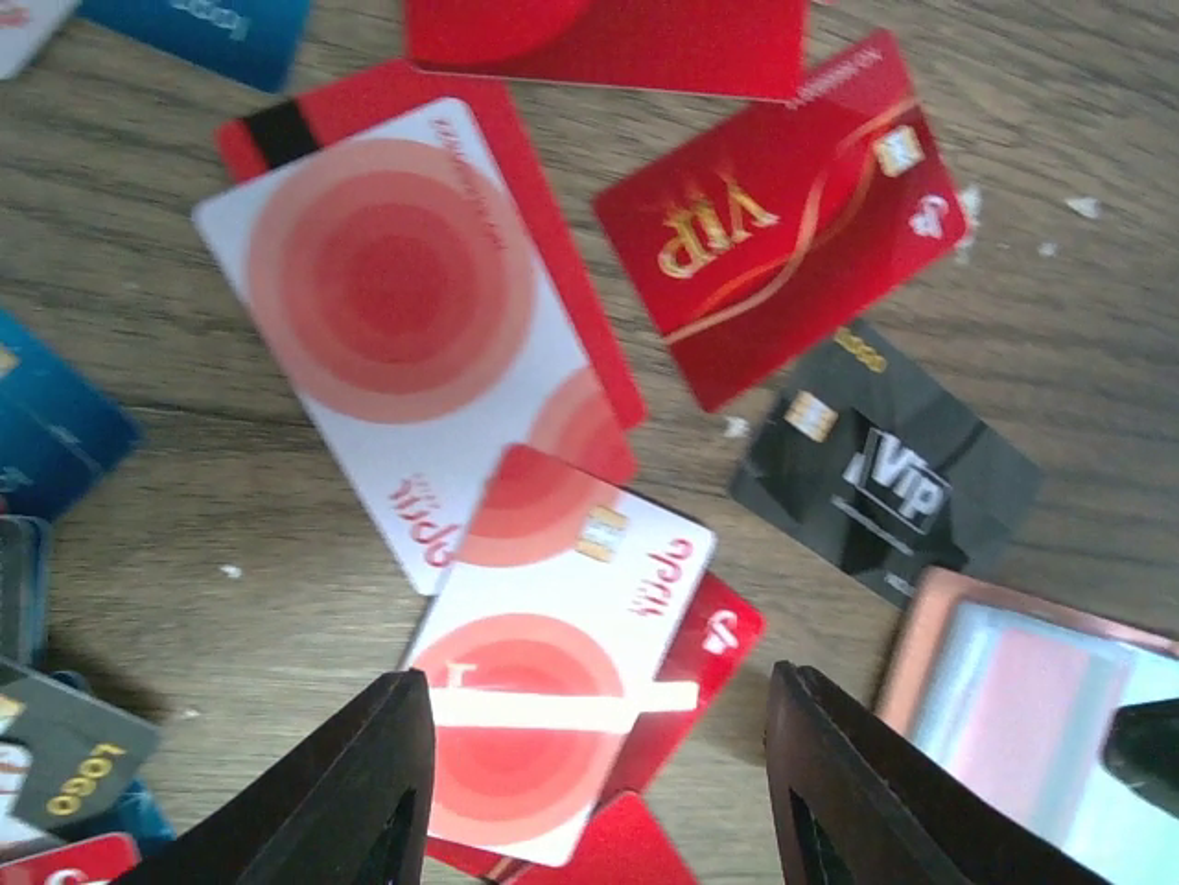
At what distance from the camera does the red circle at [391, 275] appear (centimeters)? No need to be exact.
Approximately 14 cm.
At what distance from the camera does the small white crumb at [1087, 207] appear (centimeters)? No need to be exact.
Approximately 19 cm.
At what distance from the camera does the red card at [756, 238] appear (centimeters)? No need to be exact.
Approximately 16 cm.
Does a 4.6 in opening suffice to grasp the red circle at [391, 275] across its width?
Yes.
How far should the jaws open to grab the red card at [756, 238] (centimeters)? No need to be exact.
Approximately 5 cm.
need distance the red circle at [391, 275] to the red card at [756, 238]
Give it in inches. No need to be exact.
Approximately 3 in.
